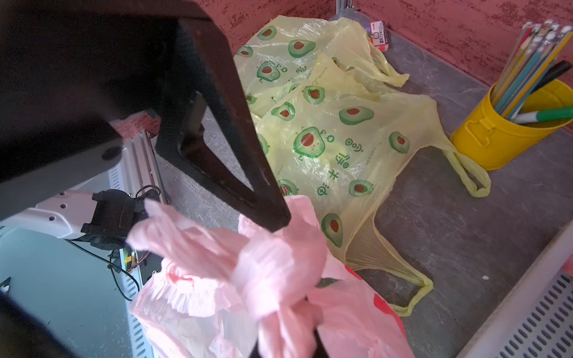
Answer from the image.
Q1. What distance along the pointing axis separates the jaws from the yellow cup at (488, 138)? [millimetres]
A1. Something like 232 mm.

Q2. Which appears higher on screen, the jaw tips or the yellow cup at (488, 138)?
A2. In the camera image, the yellow cup at (488, 138) appears higher than the jaw tips.

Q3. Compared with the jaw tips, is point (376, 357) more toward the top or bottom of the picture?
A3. Point (376, 357) is closer to the bottom edge than the jaw tips.

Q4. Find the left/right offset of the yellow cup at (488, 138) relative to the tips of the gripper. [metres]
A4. It's 0.306 m to the right.

